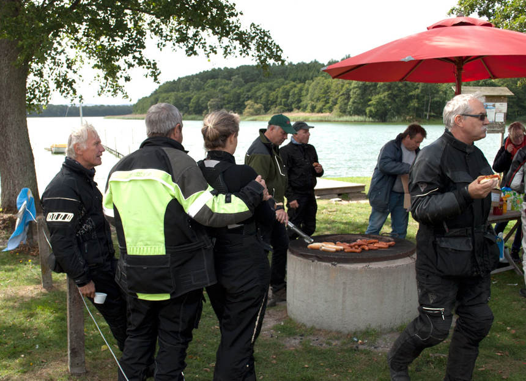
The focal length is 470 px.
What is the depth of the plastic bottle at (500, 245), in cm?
628.5
